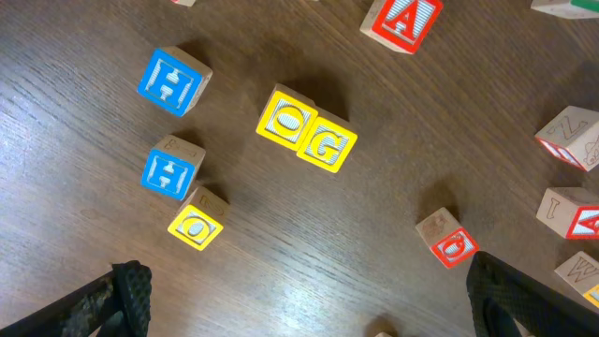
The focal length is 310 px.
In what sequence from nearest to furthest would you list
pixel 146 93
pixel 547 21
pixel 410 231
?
pixel 146 93
pixel 547 21
pixel 410 231

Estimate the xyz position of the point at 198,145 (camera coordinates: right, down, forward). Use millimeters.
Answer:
(-76, -18, 229)

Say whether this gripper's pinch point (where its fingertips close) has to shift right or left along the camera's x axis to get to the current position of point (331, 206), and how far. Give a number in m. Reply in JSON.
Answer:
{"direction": "right", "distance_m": 0.028}

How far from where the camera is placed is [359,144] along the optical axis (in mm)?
233

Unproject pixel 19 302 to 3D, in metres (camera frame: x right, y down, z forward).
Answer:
(-0.264, 0.126, 0.284)

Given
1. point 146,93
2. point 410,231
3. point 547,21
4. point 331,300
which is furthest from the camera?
point 331,300

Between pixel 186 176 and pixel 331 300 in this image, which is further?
pixel 331 300

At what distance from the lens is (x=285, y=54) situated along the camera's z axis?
0.205 metres

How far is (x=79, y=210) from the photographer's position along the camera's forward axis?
24.7cm

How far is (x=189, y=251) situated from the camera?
267 mm

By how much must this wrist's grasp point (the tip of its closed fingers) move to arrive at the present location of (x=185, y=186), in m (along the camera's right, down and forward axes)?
(-0.076, -0.022, 0.111)

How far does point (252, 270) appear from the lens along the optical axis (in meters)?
0.277

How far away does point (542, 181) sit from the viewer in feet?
0.824

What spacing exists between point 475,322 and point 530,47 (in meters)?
0.209

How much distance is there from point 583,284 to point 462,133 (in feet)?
0.608

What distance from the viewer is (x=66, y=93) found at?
210mm

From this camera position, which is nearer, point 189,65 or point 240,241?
point 189,65

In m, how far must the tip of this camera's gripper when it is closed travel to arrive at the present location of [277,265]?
0.189

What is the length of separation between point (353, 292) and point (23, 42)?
1.055 feet

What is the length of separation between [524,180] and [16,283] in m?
0.456

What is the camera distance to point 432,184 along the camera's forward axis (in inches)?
9.80

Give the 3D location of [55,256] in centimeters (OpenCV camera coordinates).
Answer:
(-21.5, 7.7, 26.5)

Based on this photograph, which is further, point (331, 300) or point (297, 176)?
point (331, 300)

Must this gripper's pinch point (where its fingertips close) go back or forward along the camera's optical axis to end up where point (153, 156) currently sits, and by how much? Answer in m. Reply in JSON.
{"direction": "forward", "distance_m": 0.101}

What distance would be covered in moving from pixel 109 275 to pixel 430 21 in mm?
190

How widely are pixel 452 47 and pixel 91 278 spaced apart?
0.355 m

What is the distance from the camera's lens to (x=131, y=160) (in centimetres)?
23.1
